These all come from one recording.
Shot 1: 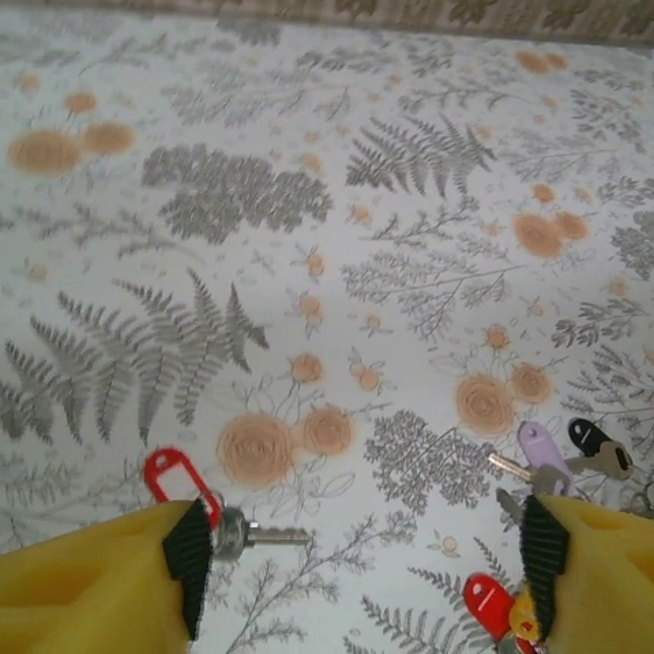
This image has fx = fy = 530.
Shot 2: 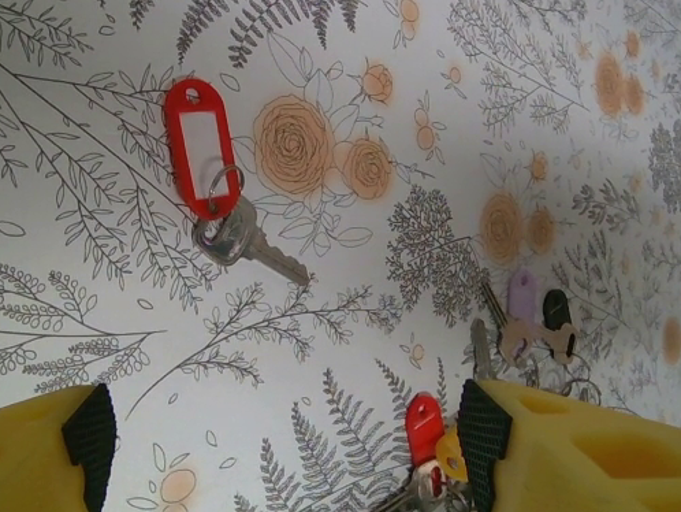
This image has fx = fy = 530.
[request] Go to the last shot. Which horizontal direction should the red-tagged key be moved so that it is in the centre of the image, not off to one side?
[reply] Right
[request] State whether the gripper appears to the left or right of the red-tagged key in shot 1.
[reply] Left
